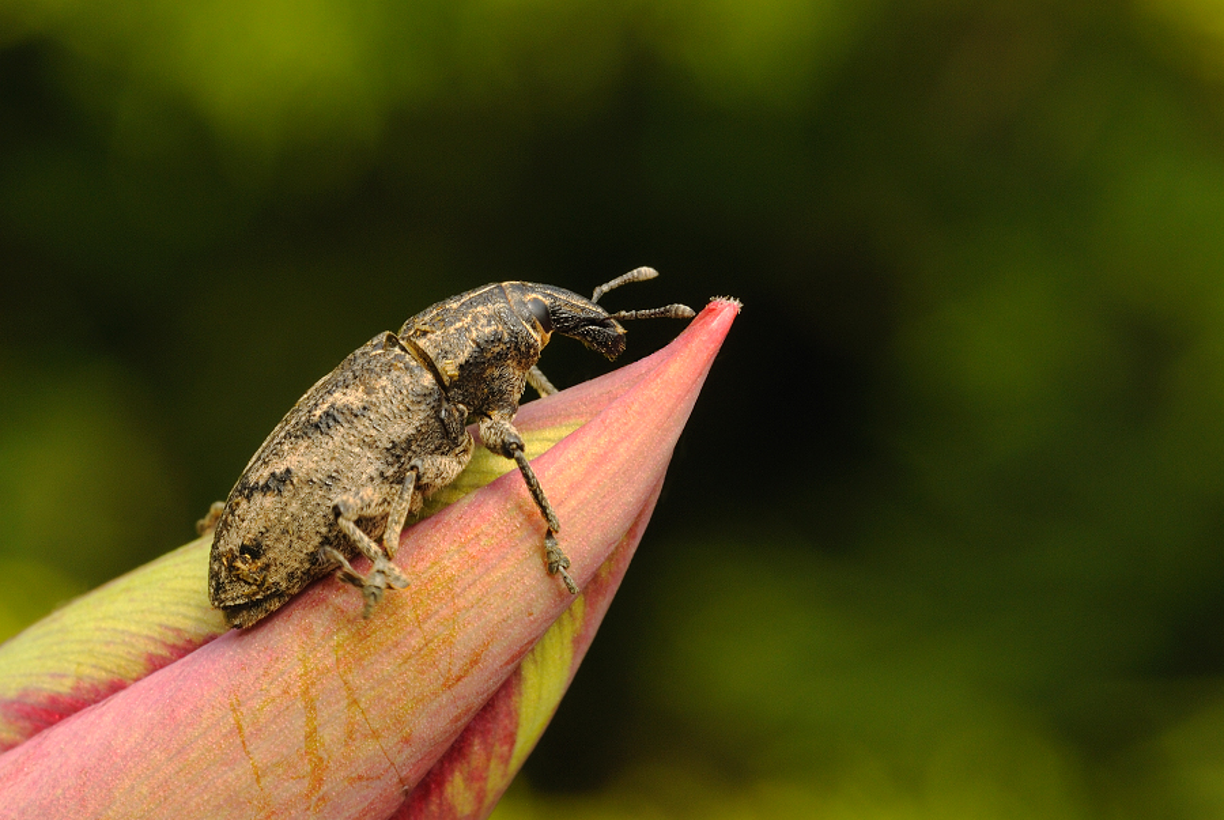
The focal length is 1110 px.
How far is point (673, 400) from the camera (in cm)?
2.6
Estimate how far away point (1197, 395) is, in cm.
4.3
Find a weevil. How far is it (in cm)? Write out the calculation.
Location: (397, 443)
Edge pixels: (210, 590), (650, 268)
Apparent size = sqrt((650 - 210)^2 + (590 - 268)^2) = 545 px
Actual size: about 1.4 cm
Distance = focal length * actual size / apparent size = 1110 * 1.4 / 545 = 2.9 cm
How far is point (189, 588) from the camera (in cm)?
2.9
